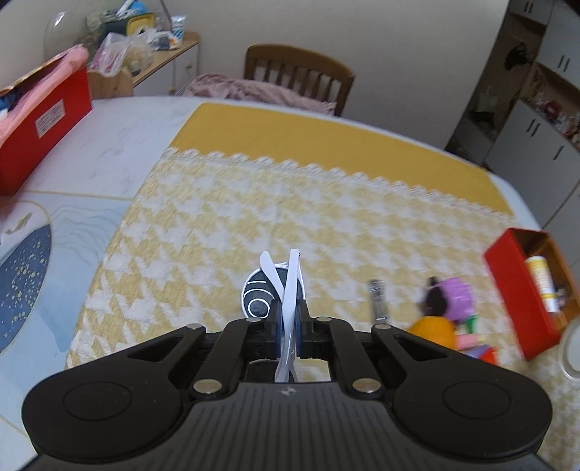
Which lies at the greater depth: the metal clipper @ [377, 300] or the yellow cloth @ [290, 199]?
yellow cloth
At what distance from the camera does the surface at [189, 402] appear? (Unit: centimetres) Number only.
5.4
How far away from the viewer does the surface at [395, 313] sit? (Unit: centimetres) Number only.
25.2
